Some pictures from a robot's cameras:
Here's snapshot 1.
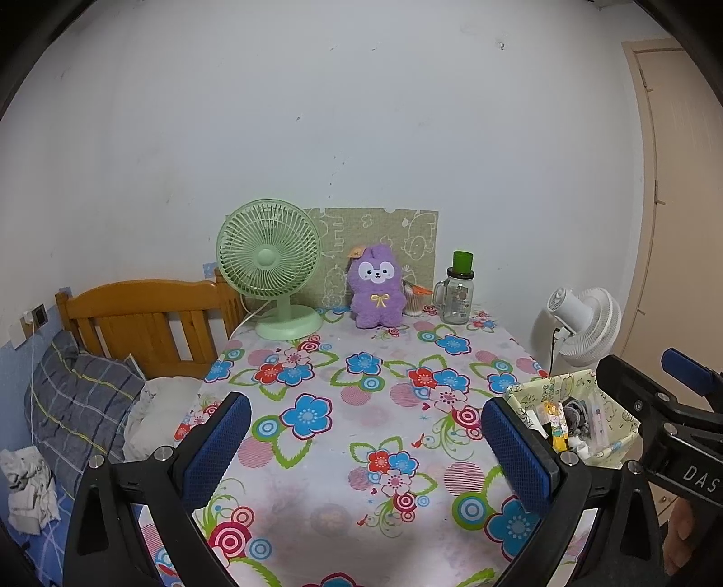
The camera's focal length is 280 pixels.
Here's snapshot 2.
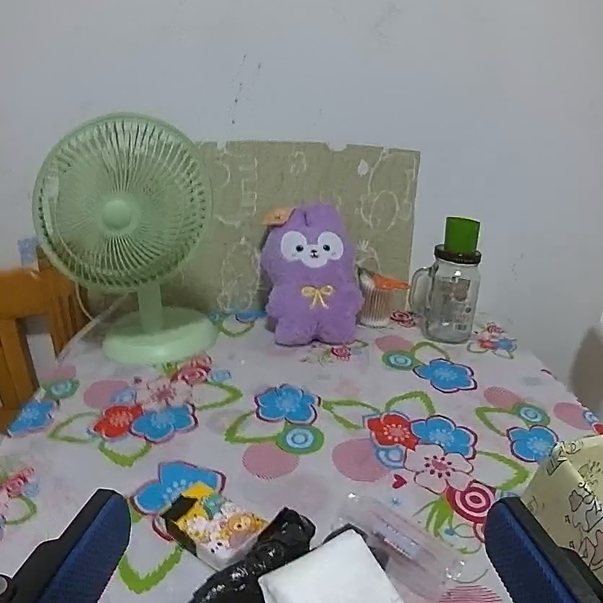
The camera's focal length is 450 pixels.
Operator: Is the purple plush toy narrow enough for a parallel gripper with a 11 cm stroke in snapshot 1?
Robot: No.
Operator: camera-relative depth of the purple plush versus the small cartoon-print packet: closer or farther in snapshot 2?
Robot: farther
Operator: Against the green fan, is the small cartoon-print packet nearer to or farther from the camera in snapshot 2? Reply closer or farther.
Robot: closer
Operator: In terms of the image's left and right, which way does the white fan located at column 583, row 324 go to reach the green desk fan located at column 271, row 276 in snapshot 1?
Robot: left
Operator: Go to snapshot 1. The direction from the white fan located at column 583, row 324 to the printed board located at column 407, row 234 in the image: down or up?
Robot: up
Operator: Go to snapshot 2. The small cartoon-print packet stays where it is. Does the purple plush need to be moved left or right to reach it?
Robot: left
